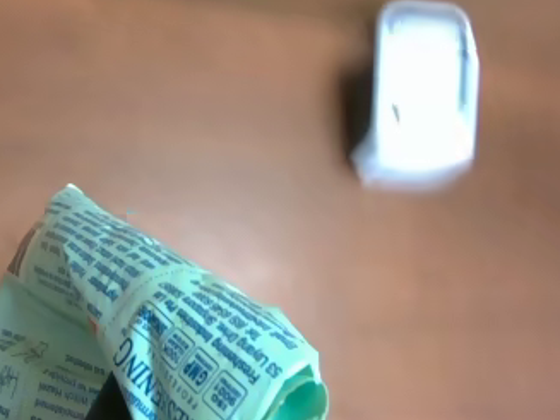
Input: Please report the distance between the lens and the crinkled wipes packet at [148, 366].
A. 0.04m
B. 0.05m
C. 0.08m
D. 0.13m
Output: C
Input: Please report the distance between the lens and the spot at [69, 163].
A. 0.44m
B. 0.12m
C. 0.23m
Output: A
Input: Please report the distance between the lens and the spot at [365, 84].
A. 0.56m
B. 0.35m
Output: A
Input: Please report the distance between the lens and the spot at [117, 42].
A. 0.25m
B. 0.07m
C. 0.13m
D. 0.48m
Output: D
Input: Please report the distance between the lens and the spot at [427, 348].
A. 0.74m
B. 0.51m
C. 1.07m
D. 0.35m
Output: B
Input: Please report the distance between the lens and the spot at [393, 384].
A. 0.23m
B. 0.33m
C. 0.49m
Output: C
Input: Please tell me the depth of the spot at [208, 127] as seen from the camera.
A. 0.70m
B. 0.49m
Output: B
